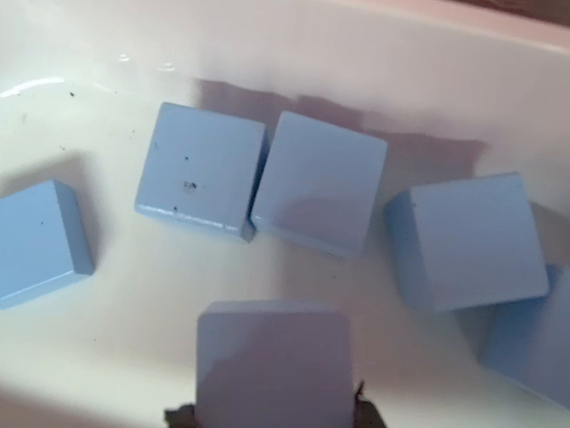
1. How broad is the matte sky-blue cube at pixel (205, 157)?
3.0 cm
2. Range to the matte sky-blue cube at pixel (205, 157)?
12.9 cm
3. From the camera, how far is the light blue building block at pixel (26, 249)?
14.0 cm
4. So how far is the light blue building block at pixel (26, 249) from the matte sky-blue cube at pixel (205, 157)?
6.0 cm
